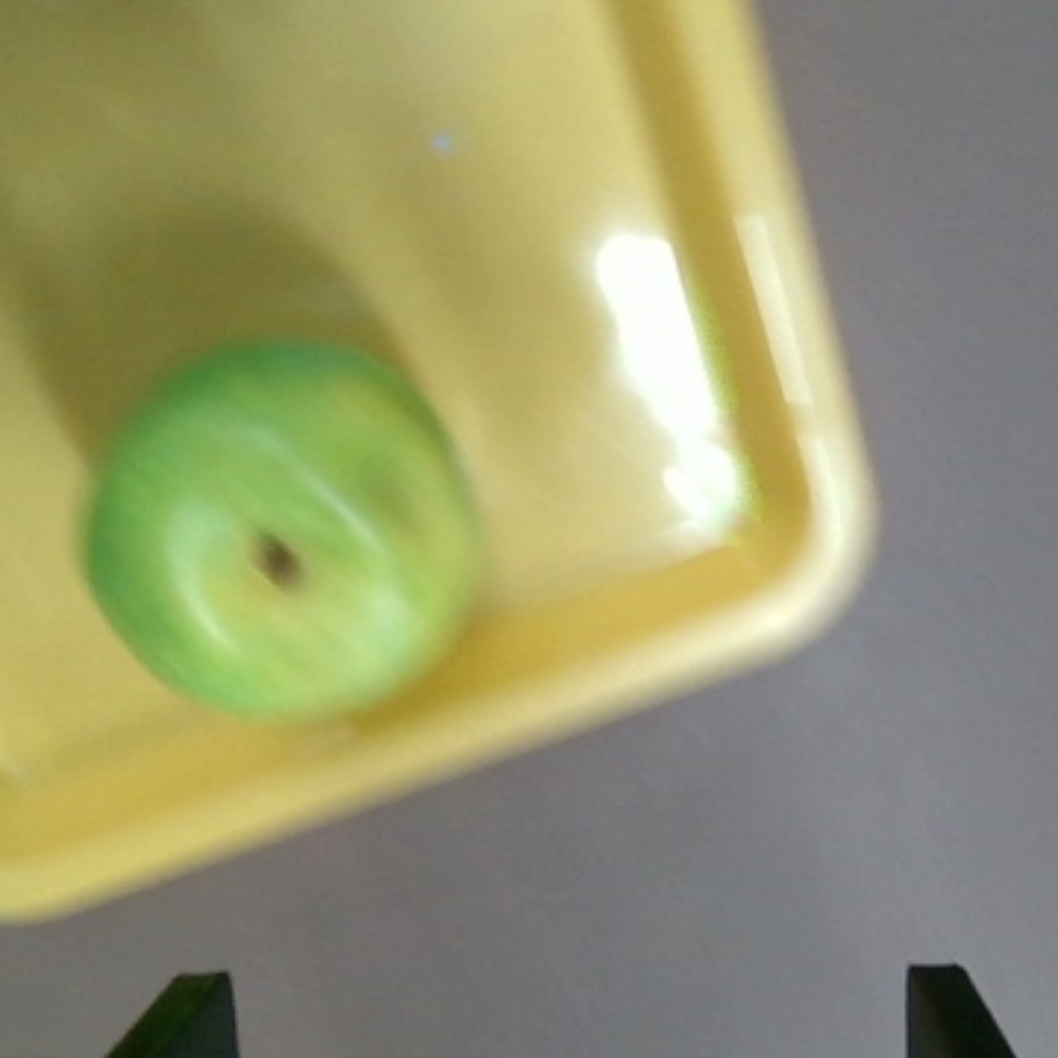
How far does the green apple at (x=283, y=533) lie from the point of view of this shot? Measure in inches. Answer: 8.5 inches.
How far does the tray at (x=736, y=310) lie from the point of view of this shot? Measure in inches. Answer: 10.5 inches.
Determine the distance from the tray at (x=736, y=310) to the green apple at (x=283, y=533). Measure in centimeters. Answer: 11.7 centimeters.
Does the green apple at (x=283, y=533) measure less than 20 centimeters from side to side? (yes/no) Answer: Yes.
